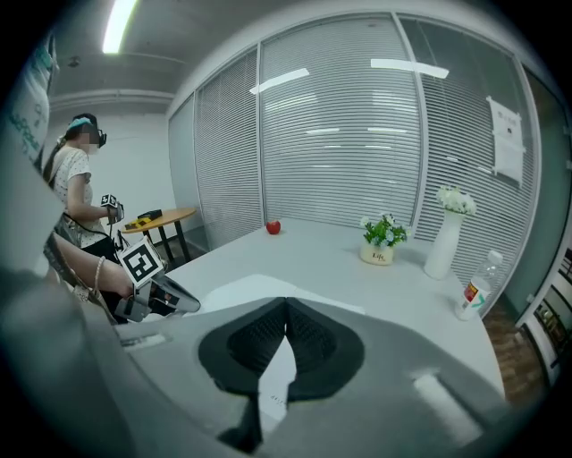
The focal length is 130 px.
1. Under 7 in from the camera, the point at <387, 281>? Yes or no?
no
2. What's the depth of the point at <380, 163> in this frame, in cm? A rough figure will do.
65 cm
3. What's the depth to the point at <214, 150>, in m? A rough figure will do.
1.22 m
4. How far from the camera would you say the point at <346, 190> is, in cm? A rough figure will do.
80 cm
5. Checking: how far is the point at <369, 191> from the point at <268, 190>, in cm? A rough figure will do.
74 cm
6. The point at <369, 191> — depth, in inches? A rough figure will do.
29 in
